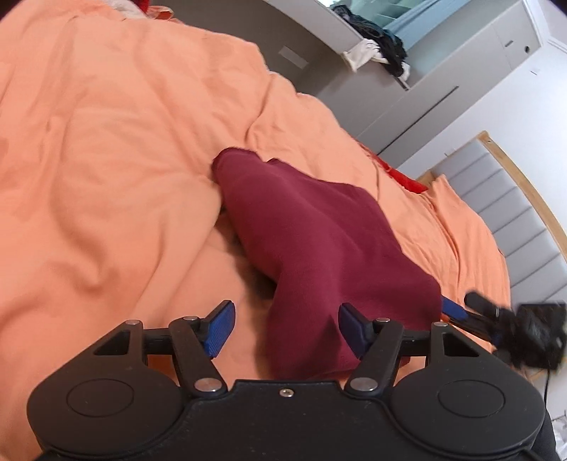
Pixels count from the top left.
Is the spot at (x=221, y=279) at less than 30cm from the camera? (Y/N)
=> Y
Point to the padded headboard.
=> (x=514, y=213)
